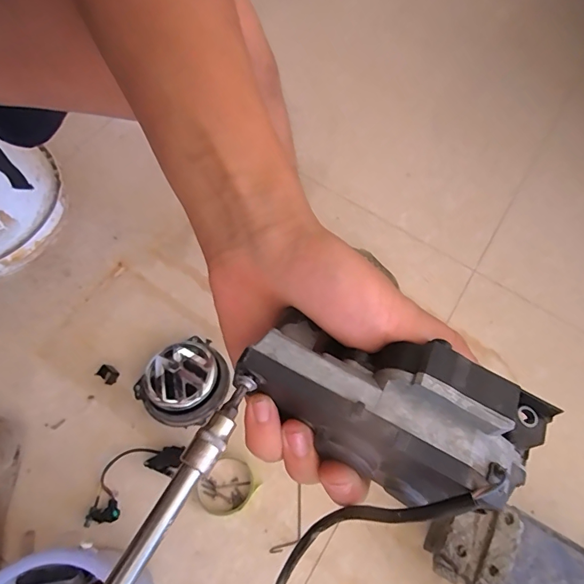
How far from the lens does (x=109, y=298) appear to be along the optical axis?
75.6cm

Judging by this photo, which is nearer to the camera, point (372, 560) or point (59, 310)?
point (372, 560)

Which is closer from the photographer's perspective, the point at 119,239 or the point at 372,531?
the point at 372,531

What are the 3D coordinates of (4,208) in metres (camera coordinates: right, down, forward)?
(-0.454, -0.131, 0.669)

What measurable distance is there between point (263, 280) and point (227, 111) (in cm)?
8.5

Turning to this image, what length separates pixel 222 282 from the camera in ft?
0.638

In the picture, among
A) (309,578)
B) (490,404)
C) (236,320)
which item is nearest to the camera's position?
(490,404)

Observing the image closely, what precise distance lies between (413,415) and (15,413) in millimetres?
711

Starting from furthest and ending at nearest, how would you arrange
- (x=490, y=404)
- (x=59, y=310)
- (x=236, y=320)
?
1. (x=59, y=310)
2. (x=236, y=320)
3. (x=490, y=404)

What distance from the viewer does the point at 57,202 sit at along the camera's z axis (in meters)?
0.766

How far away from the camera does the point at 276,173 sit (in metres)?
0.197

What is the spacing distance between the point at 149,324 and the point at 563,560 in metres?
0.691

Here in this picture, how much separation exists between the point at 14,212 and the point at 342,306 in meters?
0.708

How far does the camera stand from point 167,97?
210 millimetres

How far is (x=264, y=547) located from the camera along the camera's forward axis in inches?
24.00

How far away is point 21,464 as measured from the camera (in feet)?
2.097

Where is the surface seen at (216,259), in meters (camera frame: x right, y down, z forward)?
(-0.035, -0.015, 0.198)

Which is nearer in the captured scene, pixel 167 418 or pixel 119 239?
pixel 167 418

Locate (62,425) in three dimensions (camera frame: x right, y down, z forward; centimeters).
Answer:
(-36.2, 21.0, 66.7)

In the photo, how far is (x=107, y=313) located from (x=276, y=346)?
66.2 cm

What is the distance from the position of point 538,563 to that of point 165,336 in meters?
0.626

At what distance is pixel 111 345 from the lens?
0.720 m

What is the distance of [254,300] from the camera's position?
0.628 ft
